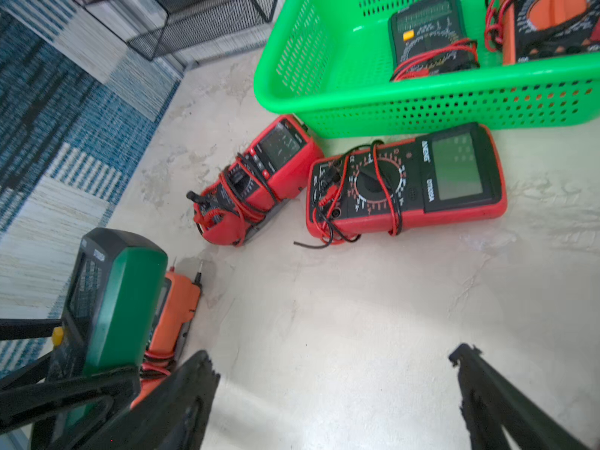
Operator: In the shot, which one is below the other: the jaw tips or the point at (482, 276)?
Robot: the jaw tips
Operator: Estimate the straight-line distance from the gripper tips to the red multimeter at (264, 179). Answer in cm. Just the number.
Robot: 24.2
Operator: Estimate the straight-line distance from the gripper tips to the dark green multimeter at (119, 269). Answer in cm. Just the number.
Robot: 12.3
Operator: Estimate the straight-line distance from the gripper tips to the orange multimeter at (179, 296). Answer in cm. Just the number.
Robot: 29.3
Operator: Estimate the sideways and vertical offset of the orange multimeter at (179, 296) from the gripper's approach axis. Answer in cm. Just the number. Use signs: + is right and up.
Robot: (-19.3, -12.8)
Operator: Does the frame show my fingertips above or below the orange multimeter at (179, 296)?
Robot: below
